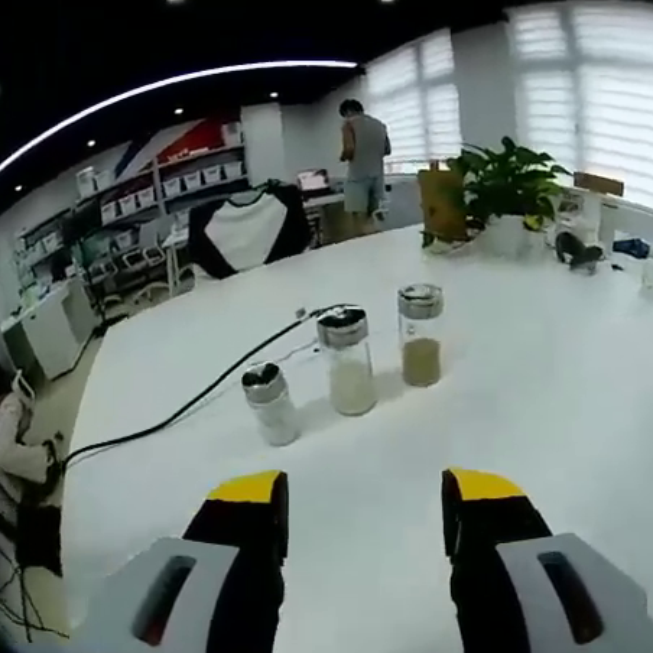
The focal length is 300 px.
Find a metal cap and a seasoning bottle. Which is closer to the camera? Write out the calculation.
Metal cap: at (421, 302), depth ≈ 33.4 cm
Seasoning bottle: at (344, 324), depth ≈ 30.0 cm
Depths: 30.0 < 33.4
Closer: seasoning bottle
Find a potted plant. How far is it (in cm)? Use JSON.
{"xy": [510, 187], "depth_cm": 70.5}
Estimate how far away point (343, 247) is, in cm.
103.0
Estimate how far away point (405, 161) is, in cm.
321.0
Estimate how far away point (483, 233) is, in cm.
106.2
